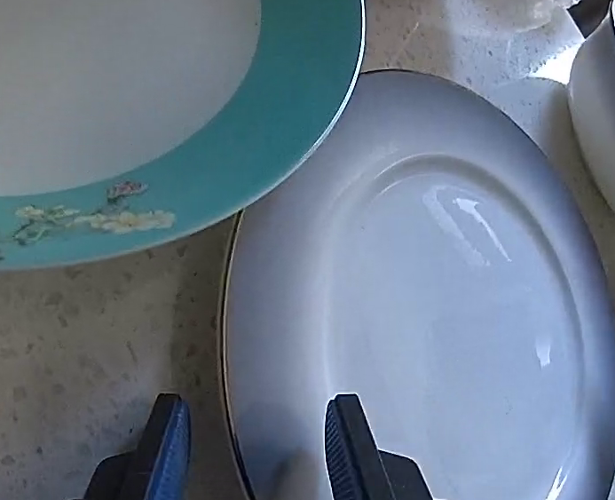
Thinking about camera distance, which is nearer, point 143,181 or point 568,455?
point 143,181

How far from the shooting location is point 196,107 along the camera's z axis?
0.503 ft

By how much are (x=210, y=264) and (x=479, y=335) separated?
112 mm

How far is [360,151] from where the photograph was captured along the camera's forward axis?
18.0 cm

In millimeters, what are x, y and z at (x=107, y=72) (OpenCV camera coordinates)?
(-55, -51, 143)

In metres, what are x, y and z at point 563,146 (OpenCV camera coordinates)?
(0.156, -0.065, 0.308)

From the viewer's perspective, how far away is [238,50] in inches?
6.61

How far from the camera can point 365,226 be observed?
0.180m

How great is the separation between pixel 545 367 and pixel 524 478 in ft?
0.170

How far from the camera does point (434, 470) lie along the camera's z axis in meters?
0.172

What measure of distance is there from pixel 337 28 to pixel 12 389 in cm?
13.4

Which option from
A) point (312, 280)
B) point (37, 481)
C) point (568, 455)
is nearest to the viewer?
point (37, 481)

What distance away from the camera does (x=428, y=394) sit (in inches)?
7.14

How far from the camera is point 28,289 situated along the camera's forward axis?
0.124 metres

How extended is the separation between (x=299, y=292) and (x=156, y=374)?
0.147 feet

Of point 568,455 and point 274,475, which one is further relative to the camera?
point 568,455

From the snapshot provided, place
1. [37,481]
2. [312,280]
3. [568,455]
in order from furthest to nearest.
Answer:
[568,455]
[312,280]
[37,481]

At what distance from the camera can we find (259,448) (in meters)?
0.130

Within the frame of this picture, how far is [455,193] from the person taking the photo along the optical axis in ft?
0.709

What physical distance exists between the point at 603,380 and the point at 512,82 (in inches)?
6.69

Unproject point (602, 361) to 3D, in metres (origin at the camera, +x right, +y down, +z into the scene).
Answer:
(0.151, 0.053, 0.248)

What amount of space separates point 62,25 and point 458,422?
18.5cm
